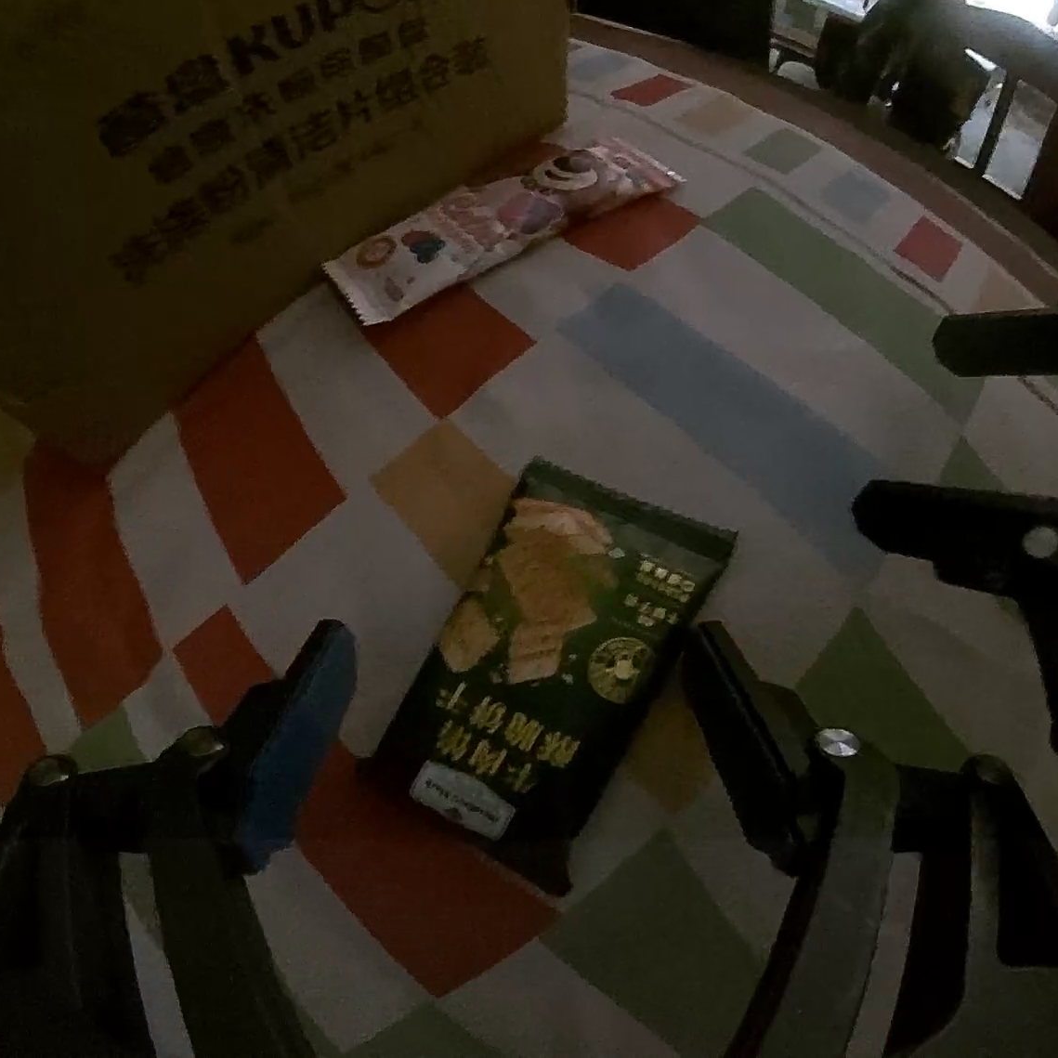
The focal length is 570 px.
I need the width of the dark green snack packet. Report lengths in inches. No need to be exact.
Approx. 2 inches

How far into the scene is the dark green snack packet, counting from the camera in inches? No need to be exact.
Approx. 4 inches

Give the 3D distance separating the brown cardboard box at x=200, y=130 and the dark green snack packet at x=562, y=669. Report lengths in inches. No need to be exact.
Approx. 6 inches

